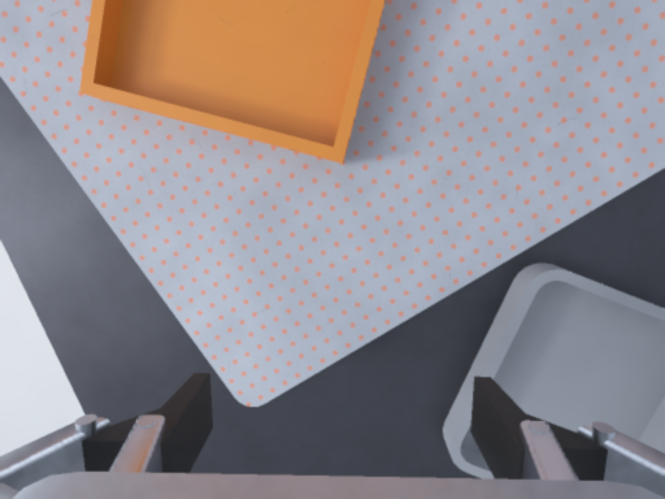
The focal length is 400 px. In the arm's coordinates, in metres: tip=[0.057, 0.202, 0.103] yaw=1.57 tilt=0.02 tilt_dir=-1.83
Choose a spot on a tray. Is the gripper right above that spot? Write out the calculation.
Tray: at (569, 360)
Going straight down, the gripper lands at: (344, 318)
Error right in the image ≈ 0.116 m
Error up in the image ≈ -0.021 m
Image right, in the arm's axes = (cos(yaw), sin(yaw)) = (cos(1.57), sin(1.57)) = (0.001, 1.000)
Image up, in the arm's axes = (-sin(yaw), cos(yaw)) = (-1.000, 0.001)
Move = error right * image right + error up * image up = 0.116 * (0.001, 1.000) + (-0.021) * (-1.000, 0.001) = (0.021, 0.116) m
New position = tip + move = (0.057, 0.202) + (0.021, 0.116) = (0.078, 0.318) m
Distance to move = sqrt(0.021^2 + 0.116^2) = 0.118 m
Lined up (within 0.02 m)? 0.118 >= 0.02, so no
